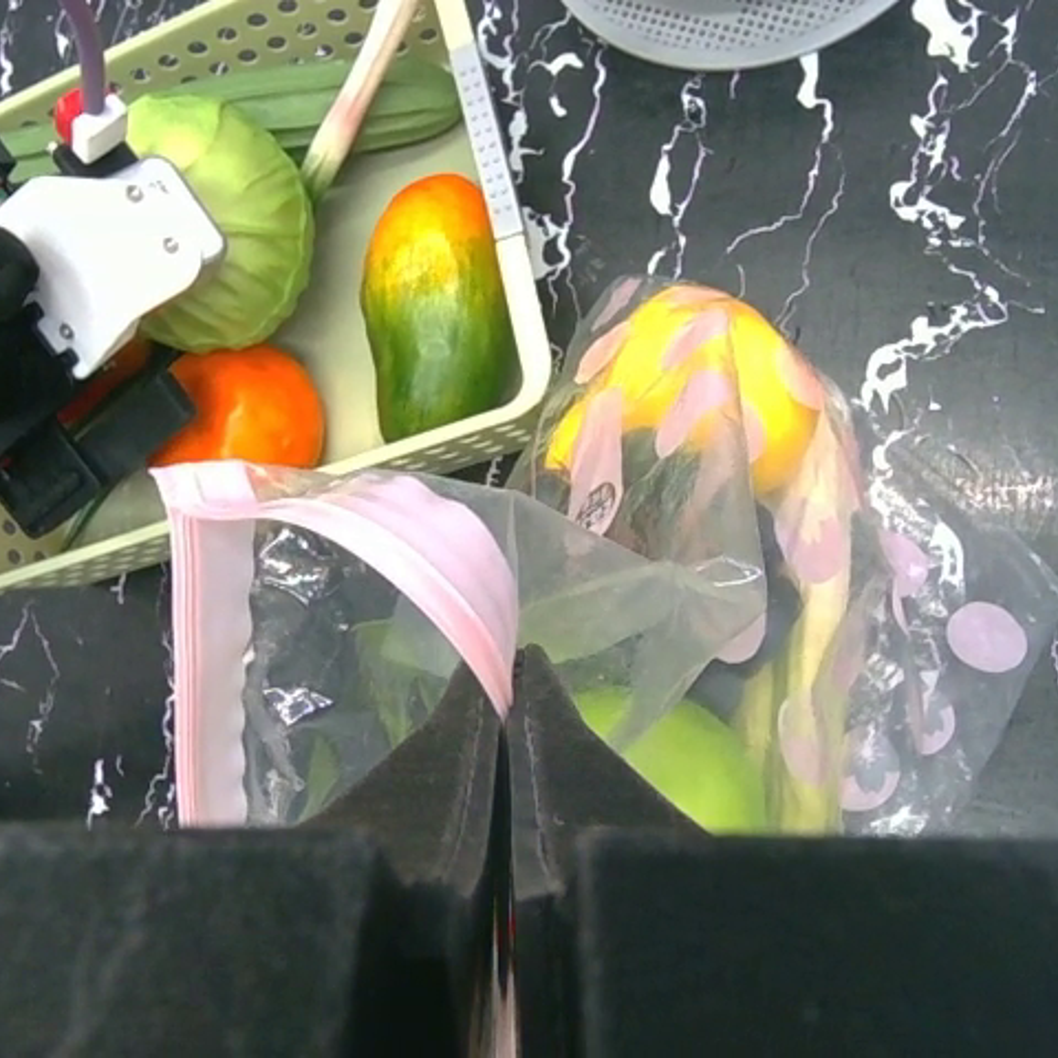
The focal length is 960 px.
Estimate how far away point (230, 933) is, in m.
0.032
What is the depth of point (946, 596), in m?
0.370
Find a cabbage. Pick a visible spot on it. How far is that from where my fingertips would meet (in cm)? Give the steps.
Where the fingertips would meet: pixel (505, 661), depth ≈ 14.9 cm
Cabbage: pixel (225, 314), depth ≈ 37.2 cm
Ahead = object depth − fingertip depth = 37.2 − 14.9 = 22.3 cm
Right of the fingertips ≈ -11.2 cm
Down from the fingertips ≈ -10.7 cm
Straight-line distance = √(ahead² + right² + down²) = √(22.3² + (-11.2)² + (-10.7)²) = 27.2 cm
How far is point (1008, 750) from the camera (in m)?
0.360
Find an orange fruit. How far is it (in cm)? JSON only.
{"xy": [258, 424], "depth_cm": 40.7}
